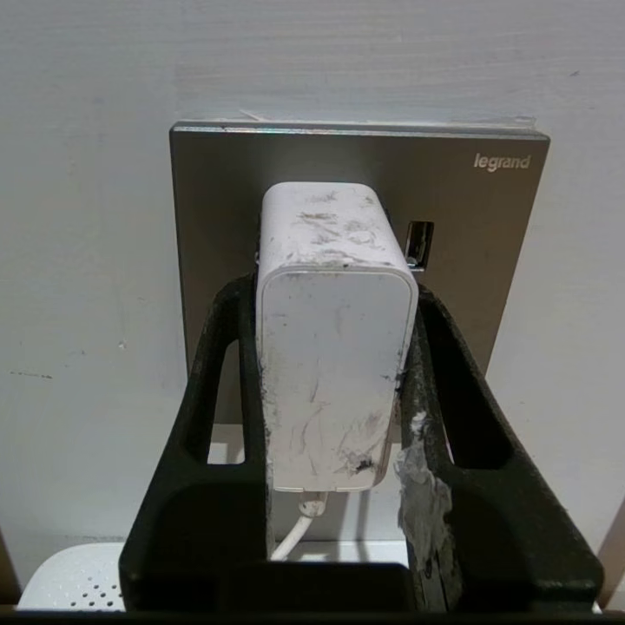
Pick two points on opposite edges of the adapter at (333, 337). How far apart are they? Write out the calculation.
True span: about 3.0 cm
Endpoints: (255, 334), (410, 341)
Apparent span = sqrt((410 - 255)^2 + (341 - 334)^2) = 155 px
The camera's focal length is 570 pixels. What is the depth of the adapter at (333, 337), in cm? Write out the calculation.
Depth = focal length * true span / apparent span = 570 * 3.0 / 155 = 11.0 cm
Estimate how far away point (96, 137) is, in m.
0.145
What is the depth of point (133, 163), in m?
0.148
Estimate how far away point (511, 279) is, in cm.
15.4
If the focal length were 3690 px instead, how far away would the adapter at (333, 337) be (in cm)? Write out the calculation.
Depth = focal length * true span / apparent span = 3690 * 3.0 / 155 = 71.4 cm
